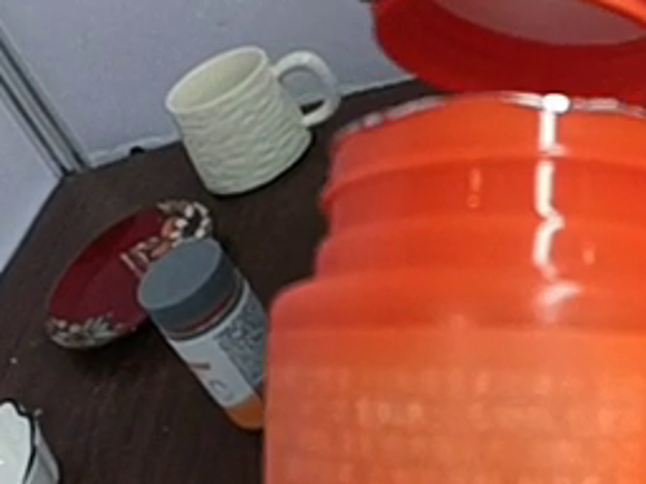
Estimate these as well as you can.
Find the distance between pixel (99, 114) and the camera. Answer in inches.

In this image, the depth of pixel (99, 114) is roughly 36.3in.

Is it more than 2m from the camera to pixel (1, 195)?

no

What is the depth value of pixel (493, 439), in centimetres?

The camera is separated from pixel (493, 439) by 6.2cm.

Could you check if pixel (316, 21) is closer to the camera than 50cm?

no

